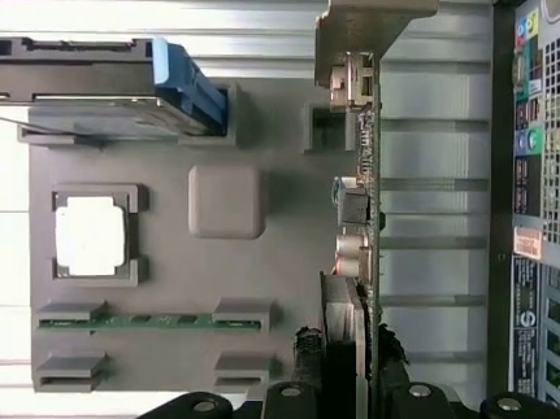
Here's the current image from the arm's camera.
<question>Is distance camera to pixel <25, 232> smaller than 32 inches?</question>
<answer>yes</answer>
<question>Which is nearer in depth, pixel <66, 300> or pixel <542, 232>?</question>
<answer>Pixel <542, 232>.</answer>
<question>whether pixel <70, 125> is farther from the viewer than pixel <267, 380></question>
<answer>no</answer>
